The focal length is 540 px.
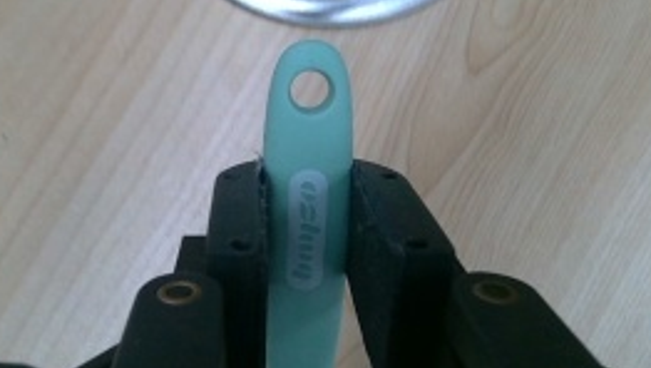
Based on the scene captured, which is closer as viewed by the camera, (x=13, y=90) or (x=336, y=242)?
(x=336, y=242)

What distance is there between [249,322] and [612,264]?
170mm

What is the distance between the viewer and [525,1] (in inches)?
8.50

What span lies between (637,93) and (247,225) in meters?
0.186

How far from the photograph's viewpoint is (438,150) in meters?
0.206

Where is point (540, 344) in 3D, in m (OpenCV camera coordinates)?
(0.024, 0.018, 0.065)

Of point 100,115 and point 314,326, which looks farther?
point 100,115

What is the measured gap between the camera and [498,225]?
0.204 meters

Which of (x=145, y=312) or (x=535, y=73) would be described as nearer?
(x=145, y=312)

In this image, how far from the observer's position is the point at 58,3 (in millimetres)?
200

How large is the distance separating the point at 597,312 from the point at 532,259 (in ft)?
0.091

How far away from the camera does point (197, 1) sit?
8.06 inches

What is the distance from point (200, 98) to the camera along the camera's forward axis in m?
0.200

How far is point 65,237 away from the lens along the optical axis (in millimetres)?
190

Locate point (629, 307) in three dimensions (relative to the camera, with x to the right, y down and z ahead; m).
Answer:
(0.105, 0.043, 0.205)

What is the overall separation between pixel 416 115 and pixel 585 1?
79mm

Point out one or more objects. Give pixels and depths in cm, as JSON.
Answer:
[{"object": "mint-green utensil handle", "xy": [309, 205], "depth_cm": 10.4}]

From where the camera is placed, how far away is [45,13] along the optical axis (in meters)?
0.199
